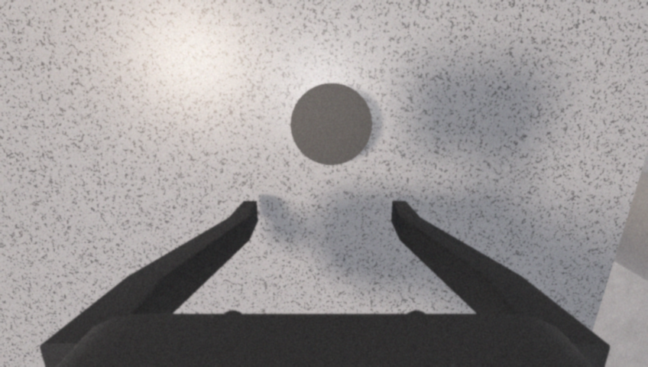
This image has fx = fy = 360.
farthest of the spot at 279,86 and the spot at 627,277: The spot at 627,277.
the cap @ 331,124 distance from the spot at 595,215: 147 millimeters.
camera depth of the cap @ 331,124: 150 millimeters.
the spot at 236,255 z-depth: 189 millimeters.
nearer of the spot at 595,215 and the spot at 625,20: The spot at 625,20.
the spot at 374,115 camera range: 171 millimeters.
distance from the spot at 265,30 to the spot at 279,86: 25 millimeters.
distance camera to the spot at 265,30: 160 millimeters.
